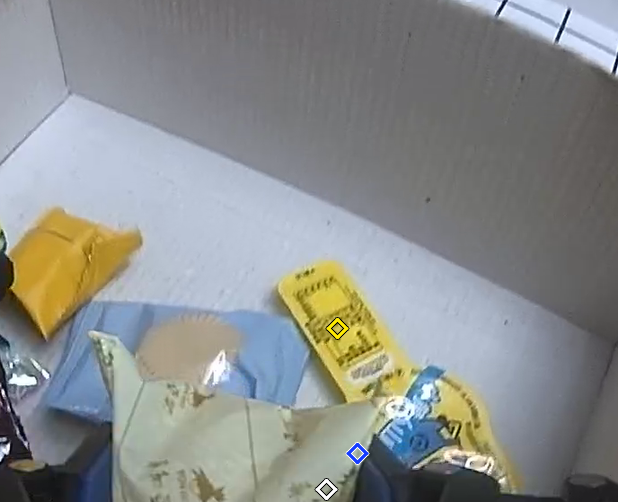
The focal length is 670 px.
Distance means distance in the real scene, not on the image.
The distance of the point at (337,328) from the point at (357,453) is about 11.3 cm.
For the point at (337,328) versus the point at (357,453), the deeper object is the point at (337,328).
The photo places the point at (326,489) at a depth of 11.5 cm.
